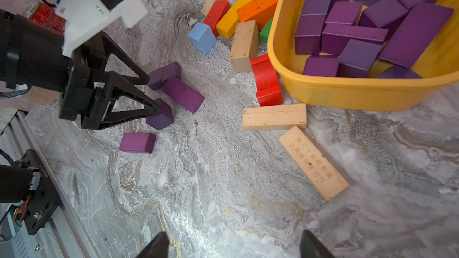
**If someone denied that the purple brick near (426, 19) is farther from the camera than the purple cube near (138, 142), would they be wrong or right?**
right

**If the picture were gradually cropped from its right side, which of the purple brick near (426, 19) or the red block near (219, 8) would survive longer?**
the red block

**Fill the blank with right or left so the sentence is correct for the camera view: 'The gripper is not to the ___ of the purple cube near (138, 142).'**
left

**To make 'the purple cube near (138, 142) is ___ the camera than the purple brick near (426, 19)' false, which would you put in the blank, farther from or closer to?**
closer to

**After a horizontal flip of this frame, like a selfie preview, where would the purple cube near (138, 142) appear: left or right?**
right

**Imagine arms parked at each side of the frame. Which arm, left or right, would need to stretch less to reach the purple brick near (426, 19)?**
right

